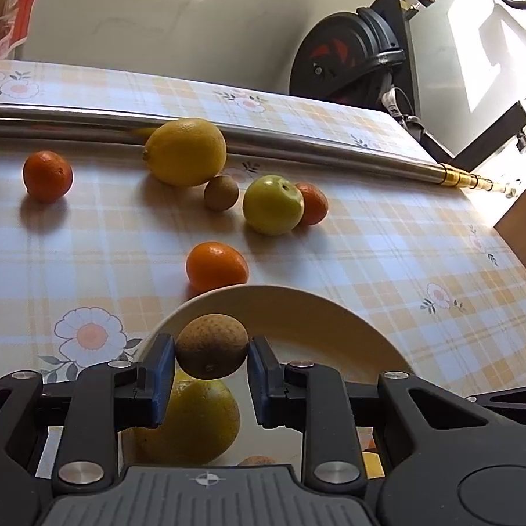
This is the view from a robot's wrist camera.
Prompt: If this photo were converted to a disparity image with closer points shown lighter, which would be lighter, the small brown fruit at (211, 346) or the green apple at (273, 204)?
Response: The small brown fruit.

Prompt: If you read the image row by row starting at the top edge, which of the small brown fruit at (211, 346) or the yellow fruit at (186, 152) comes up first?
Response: The yellow fruit.

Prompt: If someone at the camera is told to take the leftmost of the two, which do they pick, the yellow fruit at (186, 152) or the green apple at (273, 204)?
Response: The yellow fruit.

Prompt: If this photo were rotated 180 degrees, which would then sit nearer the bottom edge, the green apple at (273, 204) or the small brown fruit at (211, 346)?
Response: The green apple.

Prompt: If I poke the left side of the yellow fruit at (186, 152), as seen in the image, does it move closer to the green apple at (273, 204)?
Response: Yes.

